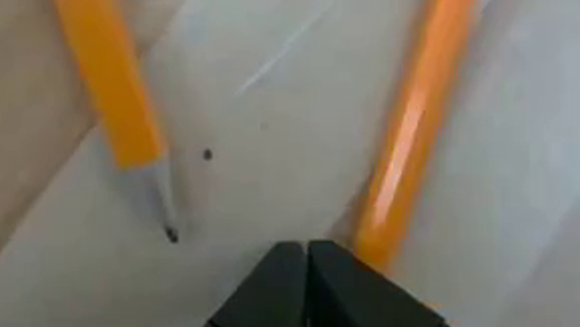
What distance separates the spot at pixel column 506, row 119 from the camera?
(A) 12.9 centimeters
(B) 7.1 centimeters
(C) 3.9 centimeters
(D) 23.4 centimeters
A

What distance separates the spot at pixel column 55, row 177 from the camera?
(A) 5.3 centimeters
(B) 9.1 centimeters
B

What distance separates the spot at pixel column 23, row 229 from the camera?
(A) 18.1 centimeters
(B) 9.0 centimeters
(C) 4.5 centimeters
B

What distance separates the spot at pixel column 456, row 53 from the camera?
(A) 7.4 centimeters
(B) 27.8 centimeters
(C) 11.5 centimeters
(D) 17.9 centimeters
C

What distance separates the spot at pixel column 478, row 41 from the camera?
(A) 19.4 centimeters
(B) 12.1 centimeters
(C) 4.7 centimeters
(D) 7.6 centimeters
B

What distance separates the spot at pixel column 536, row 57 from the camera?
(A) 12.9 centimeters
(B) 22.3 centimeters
A

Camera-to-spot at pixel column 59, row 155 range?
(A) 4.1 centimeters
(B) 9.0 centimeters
B

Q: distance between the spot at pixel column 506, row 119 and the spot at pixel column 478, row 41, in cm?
1.8 centimeters

